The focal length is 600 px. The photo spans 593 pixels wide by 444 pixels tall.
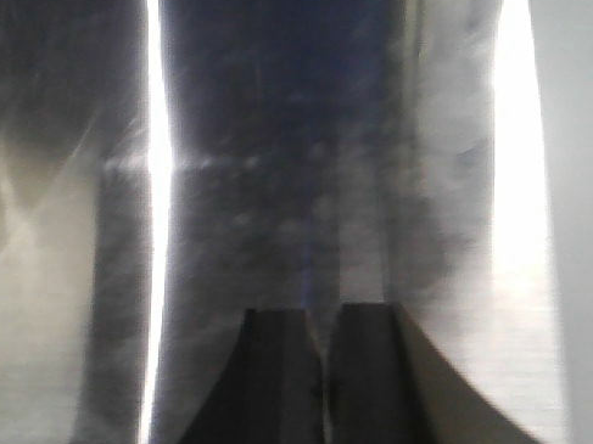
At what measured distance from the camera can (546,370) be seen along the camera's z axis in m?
0.232

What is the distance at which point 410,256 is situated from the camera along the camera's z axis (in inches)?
9.80

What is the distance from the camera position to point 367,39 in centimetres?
24.7

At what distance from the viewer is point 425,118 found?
24.3 cm

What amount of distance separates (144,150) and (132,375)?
0.086 meters

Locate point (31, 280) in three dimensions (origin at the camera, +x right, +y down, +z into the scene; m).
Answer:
(-0.101, 0.022, 0.237)

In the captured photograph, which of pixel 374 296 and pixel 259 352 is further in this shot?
pixel 374 296

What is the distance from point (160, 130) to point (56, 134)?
0.142 feet

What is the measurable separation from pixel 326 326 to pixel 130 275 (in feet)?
0.266

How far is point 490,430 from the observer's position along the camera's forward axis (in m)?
0.074

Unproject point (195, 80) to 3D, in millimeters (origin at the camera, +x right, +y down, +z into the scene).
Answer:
(-42, -59, 248)

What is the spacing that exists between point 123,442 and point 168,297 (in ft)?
0.170

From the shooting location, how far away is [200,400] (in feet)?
0.743

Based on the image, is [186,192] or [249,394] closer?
[249,394]

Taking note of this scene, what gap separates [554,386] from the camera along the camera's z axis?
231mm

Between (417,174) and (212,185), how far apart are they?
8.7 cm

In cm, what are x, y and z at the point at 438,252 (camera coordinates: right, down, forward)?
(5.9, 1.3, 24.9)

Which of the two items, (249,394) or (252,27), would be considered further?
(252,27)

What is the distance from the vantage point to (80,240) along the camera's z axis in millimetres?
238

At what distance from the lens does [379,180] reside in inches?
9.19
